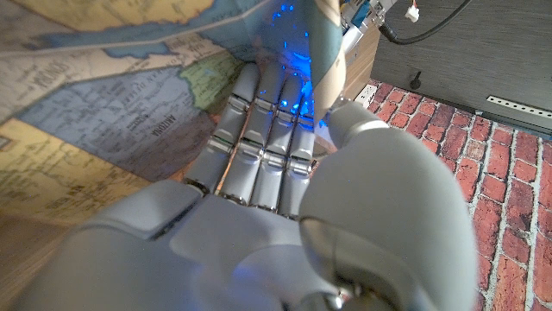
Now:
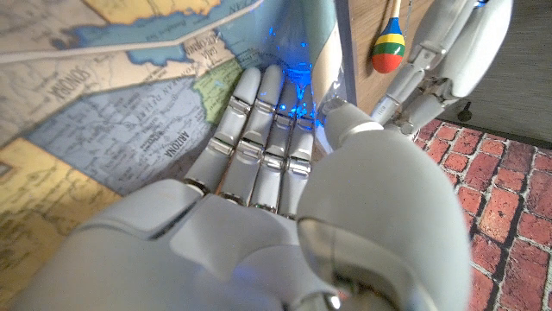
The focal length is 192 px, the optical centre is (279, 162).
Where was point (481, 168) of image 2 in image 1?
[417, 124]
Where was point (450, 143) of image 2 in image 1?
[398, 105]
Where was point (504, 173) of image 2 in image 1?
[432, 128]
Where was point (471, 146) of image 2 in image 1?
[412, 107]
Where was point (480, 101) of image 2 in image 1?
[427, 71]
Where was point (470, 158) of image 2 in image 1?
[410, 117]
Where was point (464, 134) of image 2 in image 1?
[409, 97]
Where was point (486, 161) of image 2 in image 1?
[420, 119]
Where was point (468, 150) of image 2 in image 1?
[410, 110]
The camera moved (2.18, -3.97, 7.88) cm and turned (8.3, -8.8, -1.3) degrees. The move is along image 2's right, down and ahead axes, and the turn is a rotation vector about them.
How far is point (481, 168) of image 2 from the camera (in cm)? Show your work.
Same point in image 1: (417, 124)
Lens distortion: small
With the camera's turn undone = (417, 124) rotated by (-8.3, 8.8, 1.3) degrees = (465, 153)
Parallax in x = 465 - 481 = -16 px
Pixels from centre = 465 - 279 = 186 px
Depth = (focal length * move right - pixels from centre * move ahead) / parallax = (192 * 2.18 - 186 * 7.88) / (-16) = (418.56 - 1465.68) / (-16) = -1047.12 / (-16) = 65.4 cm
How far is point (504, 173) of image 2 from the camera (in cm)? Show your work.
Same point in image 1: (432, 128)
Lens distortion: small
With the camera's turn undone = (432, 128) rotated by (-8.3, 8.8, 1.3) degrees = (485, 158)
Parallax in x = 485 - 504 = -19 px
Pixels from centre = 485 - 279 = 206 px
Depth = (focal length * move right - pixels from centre * move ahead) / parallax = (192 * 2.18 - 206 * 7.88) / (-19) = (418.56 - 1623.28) / (-19) = -1204.72 / (-19) = 63.4 cm
